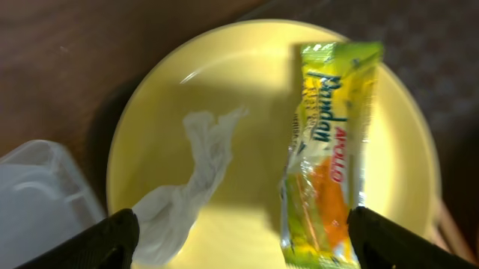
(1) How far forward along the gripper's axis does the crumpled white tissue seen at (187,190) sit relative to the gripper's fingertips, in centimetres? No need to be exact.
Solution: 4 cm.
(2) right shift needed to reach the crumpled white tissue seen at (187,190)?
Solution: No.
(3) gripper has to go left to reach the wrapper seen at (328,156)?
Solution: No.
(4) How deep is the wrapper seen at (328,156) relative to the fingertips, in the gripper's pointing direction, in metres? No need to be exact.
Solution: 0.05 m.
